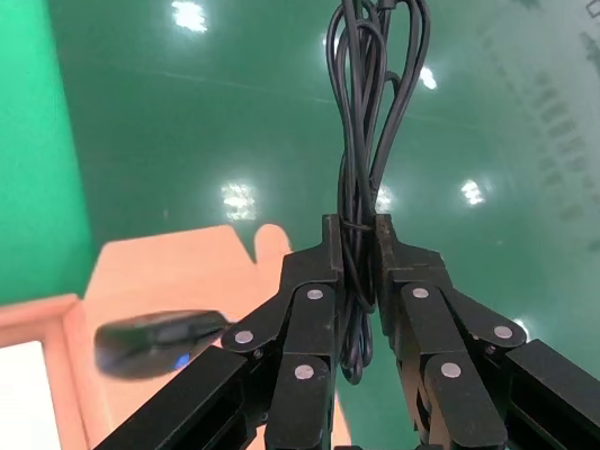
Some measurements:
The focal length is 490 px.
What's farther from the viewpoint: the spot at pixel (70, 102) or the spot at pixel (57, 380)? spot at pixel (70, 102)
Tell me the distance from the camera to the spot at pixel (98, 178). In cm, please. 54
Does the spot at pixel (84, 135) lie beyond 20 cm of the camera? yes
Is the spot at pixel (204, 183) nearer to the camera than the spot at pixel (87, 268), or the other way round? spot at pixel (87, 268)
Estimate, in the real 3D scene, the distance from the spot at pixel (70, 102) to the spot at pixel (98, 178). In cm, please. 9
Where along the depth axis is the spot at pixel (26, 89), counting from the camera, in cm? 52
